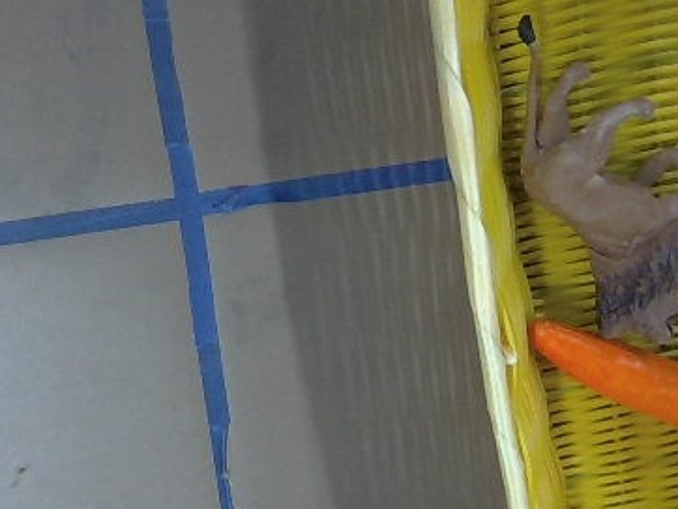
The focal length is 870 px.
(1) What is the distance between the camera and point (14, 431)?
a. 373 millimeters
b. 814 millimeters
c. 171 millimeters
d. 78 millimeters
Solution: a
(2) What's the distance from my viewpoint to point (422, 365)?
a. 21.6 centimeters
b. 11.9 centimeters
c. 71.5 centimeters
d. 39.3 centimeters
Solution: d
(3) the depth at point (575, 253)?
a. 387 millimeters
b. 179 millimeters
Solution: a
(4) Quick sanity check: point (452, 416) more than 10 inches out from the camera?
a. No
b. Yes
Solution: b
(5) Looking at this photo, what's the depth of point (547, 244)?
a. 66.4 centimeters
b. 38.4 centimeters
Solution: b
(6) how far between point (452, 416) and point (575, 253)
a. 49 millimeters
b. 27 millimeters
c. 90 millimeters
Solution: c
